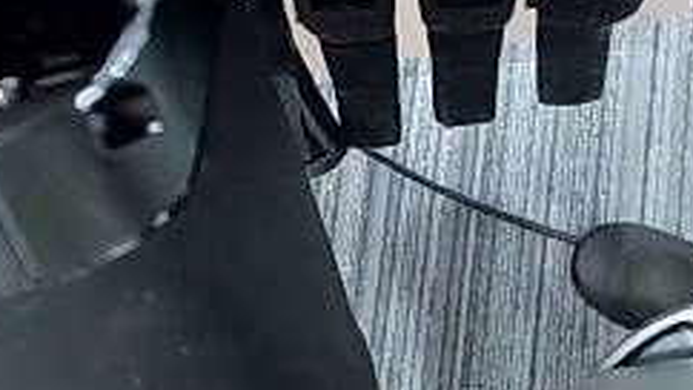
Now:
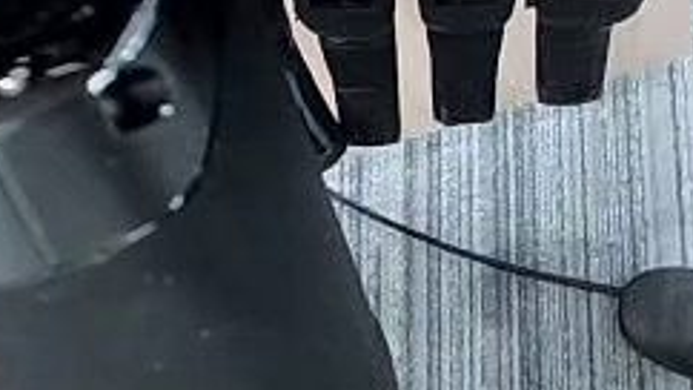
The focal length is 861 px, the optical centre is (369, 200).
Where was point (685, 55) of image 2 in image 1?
[673, 15]
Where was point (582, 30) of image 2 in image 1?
on the gripper
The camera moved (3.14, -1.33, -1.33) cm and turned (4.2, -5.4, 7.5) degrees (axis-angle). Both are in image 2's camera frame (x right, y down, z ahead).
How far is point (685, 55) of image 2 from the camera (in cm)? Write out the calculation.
Match in image 1: (673, 15)
Lens distortion: small
With the camera's turn undone = (673, 15) rotated by (-4.2, 5.4, -7.5) degrees = (738, 30)
Shift in x = 738 - 685 = 53 px
Pixels from centre = 738 - 369 = 369 px
Depth = (focal length * move right - pixels from centre * move ahead) / shift = (861 * 3.14 - 369 * (-1.33)) / 53 = (2703.54 - (-490.77)) / 53 = 3194.31 / 53 = 60.3 cm
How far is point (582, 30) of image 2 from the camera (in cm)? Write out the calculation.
Match in image 1: it moves with the camera, so can't triangulate
Depth ≈ 11.5 cm
